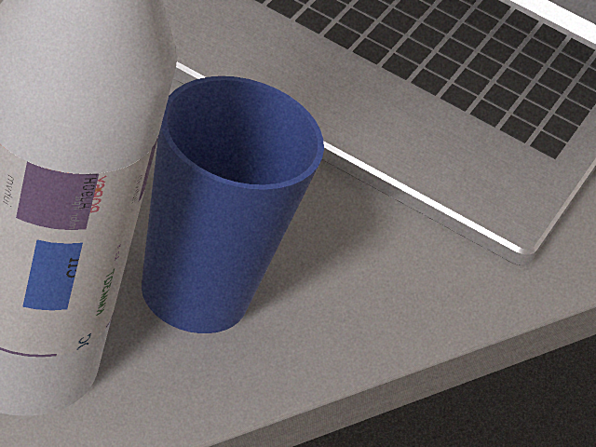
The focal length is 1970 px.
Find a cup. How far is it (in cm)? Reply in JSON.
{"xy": [215, 215], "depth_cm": 88.0}
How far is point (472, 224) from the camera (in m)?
1.033
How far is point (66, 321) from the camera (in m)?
0.845
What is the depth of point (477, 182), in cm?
105.8
